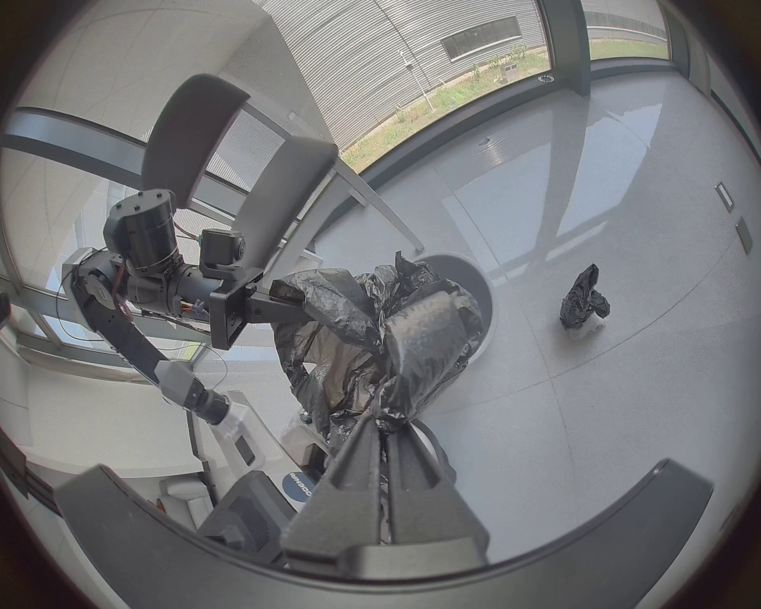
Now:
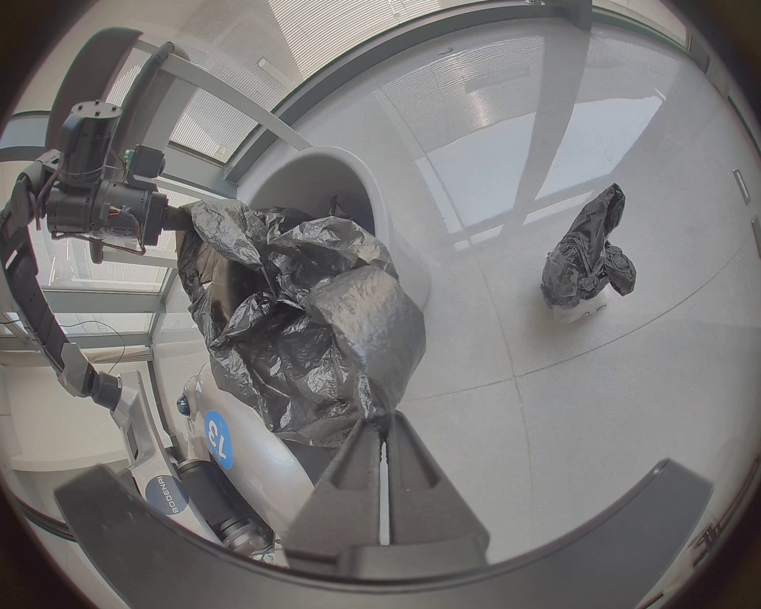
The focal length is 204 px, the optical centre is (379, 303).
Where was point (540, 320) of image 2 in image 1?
[562, 340]
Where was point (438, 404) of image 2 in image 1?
[500, 403]
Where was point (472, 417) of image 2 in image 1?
[524, 410]
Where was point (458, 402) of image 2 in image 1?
[514, 400]
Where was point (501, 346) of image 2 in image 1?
[539, 359]
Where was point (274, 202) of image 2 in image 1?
[412, 274]
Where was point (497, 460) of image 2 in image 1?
[544, 442]
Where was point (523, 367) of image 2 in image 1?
[555, 371]
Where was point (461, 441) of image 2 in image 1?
[518, 430]
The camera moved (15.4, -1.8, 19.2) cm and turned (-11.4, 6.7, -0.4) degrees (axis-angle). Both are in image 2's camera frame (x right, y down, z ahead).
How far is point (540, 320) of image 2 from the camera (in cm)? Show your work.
Match in image 1: (562, 340)
Lens distortion: too large to triangulate
Depth by eye ≈ 27.2 cm
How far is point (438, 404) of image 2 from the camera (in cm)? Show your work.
Match in image 1: (500, 403)
Lens distortion: too large to triangulate
Depth by eye ≈ 34.6 cm
